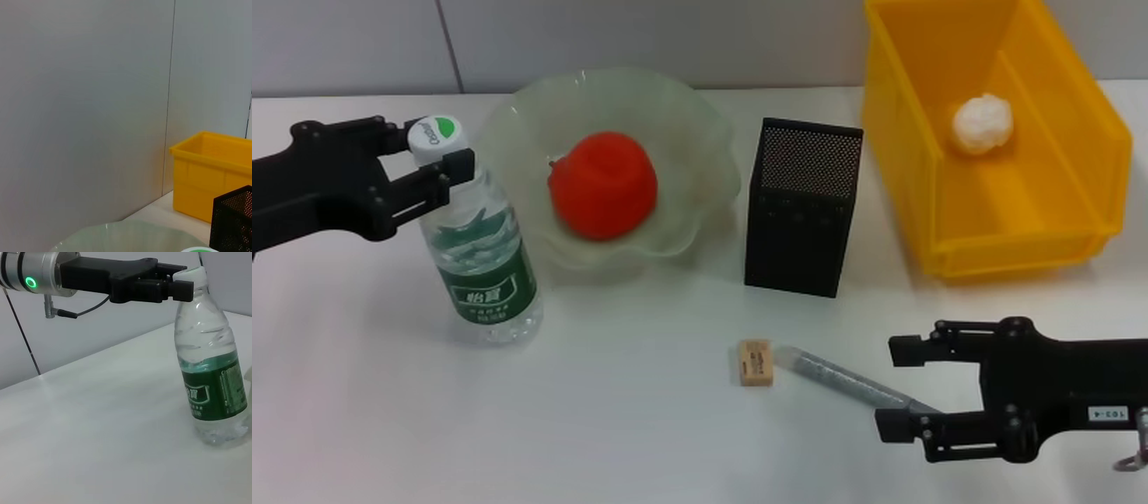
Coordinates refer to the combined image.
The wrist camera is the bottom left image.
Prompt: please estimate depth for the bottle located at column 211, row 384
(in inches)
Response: 16 in.

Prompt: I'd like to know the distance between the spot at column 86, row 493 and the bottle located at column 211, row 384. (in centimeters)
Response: I get 17 cm.

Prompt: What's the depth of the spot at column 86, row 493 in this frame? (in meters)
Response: Close to 0.44 m.

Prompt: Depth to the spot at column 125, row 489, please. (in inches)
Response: Around 17 in.

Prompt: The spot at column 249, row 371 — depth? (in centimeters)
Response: The depth is 45 cm.

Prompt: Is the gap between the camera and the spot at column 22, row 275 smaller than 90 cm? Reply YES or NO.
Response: YES.

